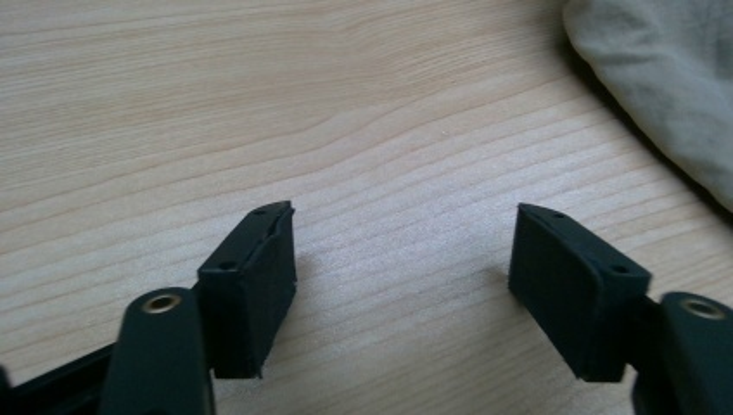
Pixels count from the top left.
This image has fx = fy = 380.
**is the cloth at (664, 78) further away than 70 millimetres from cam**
yes

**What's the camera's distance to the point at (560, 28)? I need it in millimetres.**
about 164 millimetres

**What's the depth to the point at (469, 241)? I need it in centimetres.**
about 11.2 centimetres

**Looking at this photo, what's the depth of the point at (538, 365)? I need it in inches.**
about 3.7 inches

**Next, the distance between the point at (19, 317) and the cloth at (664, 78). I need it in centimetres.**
about 21.3 centimetres

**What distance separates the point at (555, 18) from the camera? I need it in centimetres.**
about 16.8 centimetres

